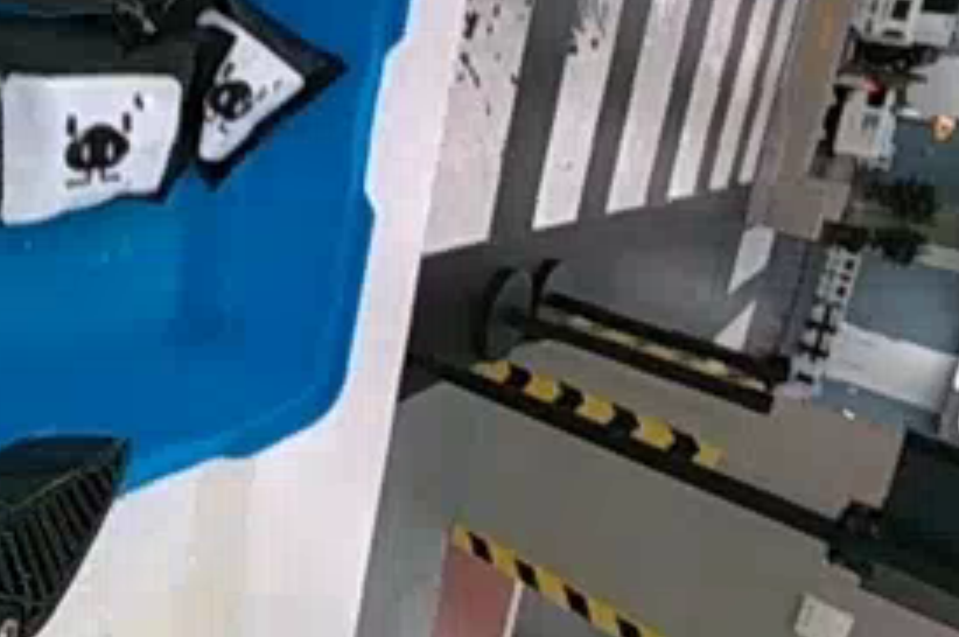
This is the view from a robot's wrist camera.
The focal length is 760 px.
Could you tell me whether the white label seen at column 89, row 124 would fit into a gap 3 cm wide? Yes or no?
no
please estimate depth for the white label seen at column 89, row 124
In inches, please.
10.8 in
